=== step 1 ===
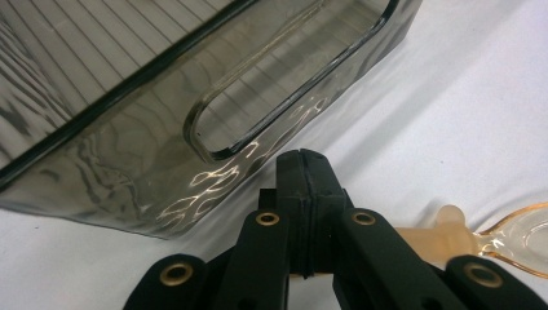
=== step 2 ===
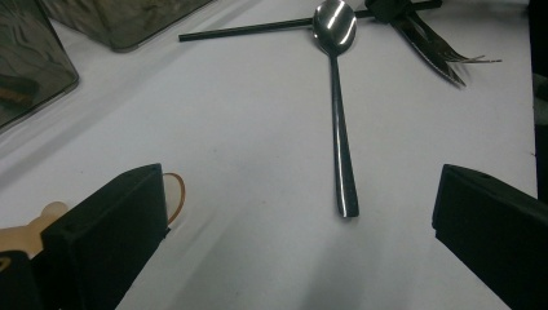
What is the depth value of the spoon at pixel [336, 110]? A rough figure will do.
18 cm
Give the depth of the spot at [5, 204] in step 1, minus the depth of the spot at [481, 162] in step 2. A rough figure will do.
-12 cm
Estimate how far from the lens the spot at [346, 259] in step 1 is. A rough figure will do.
7 cm
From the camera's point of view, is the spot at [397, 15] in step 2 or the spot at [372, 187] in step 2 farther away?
the spot at [397, 15] in step 2
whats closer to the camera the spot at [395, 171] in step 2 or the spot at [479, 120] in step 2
the spot at [395, 171] in step 2
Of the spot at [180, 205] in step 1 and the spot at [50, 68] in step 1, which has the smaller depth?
the spot at [180, 205] in step 1
